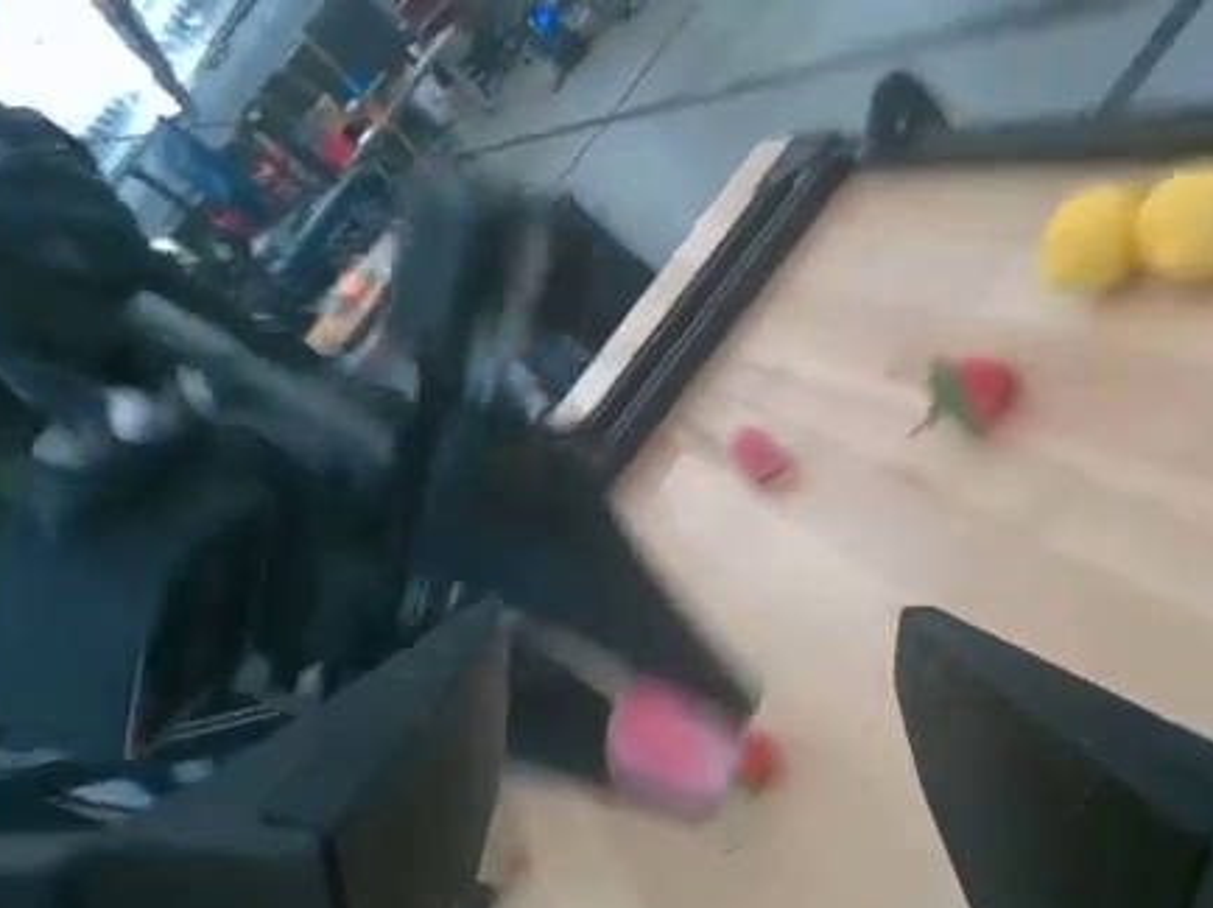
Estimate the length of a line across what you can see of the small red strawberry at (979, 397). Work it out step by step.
Physical span ≈ 3.8 cm
Endpoints: (930, 393), (1013, 400)
Span in the image = sqrt((1013 - 930)^2 + (400 - 393)^2) = 83 px
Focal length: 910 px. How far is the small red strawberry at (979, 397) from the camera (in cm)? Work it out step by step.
Depth = focal length * physical span / span in the image = 910 * 3.8 / 83 = 41.7 cm
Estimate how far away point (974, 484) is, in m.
0.41
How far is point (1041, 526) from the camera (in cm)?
36.9
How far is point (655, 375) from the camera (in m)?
0.70
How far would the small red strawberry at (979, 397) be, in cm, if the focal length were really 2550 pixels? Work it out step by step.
Depth = focal length * physical span / span in the image = 2550 * 3.8 / 83 = 116.7 cm
